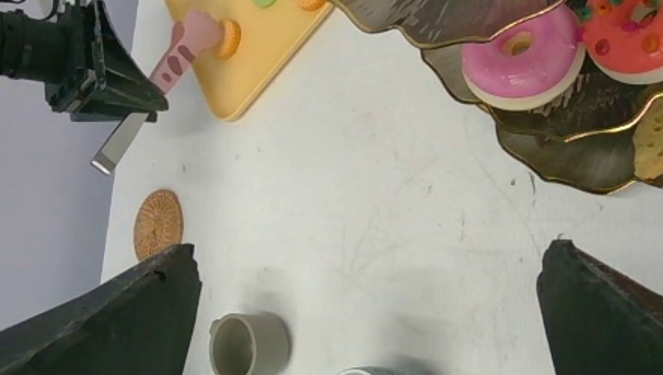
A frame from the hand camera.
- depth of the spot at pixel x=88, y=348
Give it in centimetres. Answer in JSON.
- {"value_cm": 9.5}
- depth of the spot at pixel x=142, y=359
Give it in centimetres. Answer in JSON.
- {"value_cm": 11.6}
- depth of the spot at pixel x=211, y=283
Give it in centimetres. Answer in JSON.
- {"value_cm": 73.2}
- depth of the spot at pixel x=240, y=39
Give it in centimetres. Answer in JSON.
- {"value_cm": 75.6}
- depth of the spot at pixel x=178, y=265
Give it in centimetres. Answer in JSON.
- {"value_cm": 13.7}
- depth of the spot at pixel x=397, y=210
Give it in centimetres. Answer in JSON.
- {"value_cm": 57.3}
